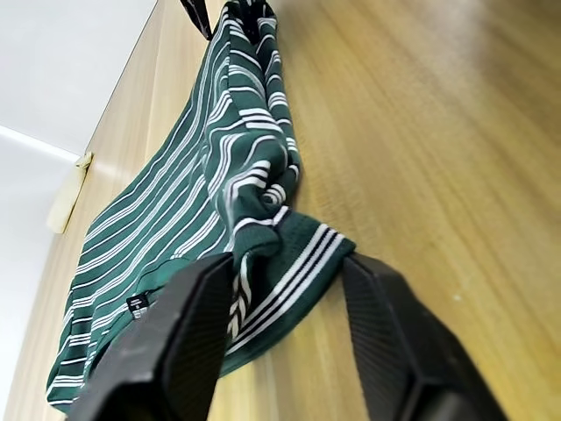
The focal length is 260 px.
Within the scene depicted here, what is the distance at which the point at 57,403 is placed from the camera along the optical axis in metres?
0.23

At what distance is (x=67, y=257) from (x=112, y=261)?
0.34 meters

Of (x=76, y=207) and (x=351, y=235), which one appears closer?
(x=351, y=235)

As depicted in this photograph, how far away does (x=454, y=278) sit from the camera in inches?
3.52

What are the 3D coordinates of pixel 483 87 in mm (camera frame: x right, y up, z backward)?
(76, 53, -100)

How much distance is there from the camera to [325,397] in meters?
0.10

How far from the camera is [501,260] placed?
0.08 metres

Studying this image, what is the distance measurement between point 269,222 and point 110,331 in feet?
0.57

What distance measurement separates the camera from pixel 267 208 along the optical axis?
114mm

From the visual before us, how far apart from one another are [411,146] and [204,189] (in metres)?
0.14

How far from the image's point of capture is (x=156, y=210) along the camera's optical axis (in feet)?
0.84

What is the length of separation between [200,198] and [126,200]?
0.547ft

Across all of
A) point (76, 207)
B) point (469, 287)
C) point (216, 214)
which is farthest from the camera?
point (76, 207)

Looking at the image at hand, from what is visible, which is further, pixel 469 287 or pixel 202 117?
pixel 202 117

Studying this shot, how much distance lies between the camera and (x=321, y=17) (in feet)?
0.60

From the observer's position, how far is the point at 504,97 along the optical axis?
9.5 cm

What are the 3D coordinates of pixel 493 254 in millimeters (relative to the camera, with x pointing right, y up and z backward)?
(67, -9, -85)

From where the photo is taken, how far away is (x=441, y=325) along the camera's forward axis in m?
0.06

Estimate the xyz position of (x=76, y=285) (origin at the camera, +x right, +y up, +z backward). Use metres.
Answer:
(-0.227, -0.064, -0.293)

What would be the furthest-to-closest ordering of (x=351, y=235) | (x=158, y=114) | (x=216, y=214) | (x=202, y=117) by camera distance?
(x=158, y=114) → (x=202, y=117) → (x=216, y=214) → (x=351, y=235)

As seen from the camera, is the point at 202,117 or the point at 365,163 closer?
the point at 365,163

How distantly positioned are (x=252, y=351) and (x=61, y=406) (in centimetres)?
22.3

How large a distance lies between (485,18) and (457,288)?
0.364 ft
